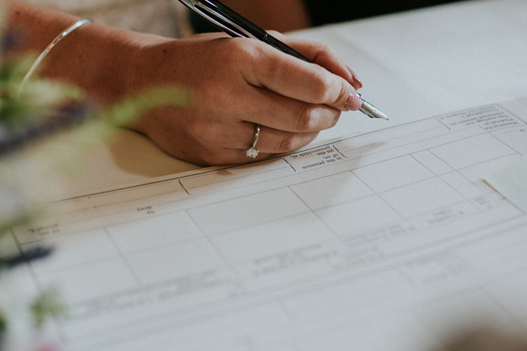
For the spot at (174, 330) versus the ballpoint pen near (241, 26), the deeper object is the ballpoint pen near (241, 26).
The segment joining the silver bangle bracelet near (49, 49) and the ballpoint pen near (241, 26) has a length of 0.100 metres.
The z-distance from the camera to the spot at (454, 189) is 0.384 metres.
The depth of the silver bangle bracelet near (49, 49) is 0.437 metres.
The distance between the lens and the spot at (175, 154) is 0.415 metres.
